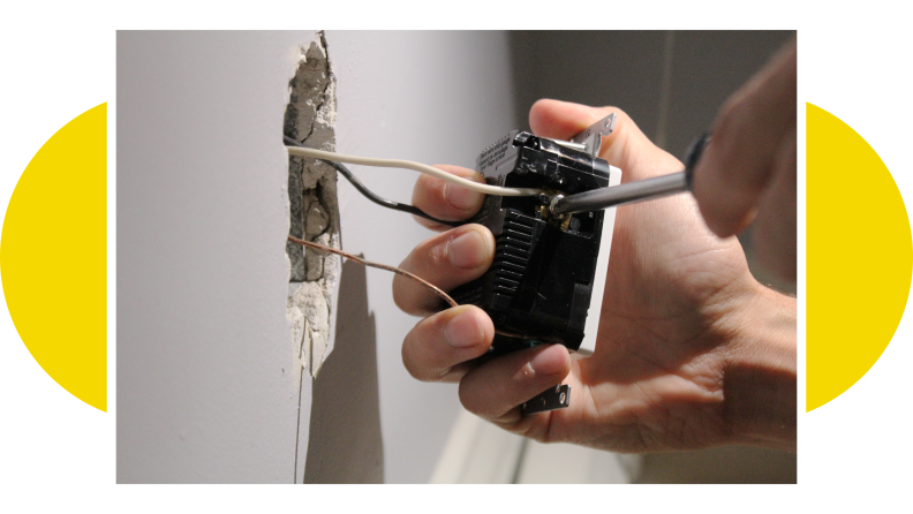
> Check which of the screwdriver and the white electrical wire at (415,167) is farther from the camera. Answer in a sentence.
The white electrical wire is more distant.
